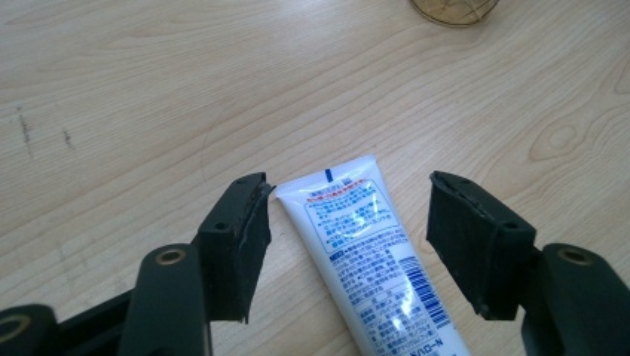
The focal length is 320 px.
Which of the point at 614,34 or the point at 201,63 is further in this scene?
the point at 614,34

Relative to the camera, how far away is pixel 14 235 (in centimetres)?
17.2

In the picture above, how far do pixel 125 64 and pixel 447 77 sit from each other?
0.227m

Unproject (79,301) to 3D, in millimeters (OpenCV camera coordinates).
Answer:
(-118, 62, 160)

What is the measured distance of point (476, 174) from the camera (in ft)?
0.653

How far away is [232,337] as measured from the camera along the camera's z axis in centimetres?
15.7

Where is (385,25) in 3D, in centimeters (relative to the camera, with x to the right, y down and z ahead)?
(5.4, -11.8, 24.9)

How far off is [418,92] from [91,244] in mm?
220

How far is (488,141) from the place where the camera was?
20.9cm

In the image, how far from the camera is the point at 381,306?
137 mm

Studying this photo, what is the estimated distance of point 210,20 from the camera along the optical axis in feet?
0.798

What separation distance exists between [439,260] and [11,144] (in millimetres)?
260

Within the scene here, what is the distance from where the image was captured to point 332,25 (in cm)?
24.6

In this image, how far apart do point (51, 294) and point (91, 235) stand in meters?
0.032

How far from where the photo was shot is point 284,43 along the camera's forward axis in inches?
9.31

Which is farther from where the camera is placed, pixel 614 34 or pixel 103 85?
pixel 614 34

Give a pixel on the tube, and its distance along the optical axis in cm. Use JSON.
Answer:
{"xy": [364, 245], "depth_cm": 15.2}

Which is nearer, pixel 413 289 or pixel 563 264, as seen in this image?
pixel 563 264
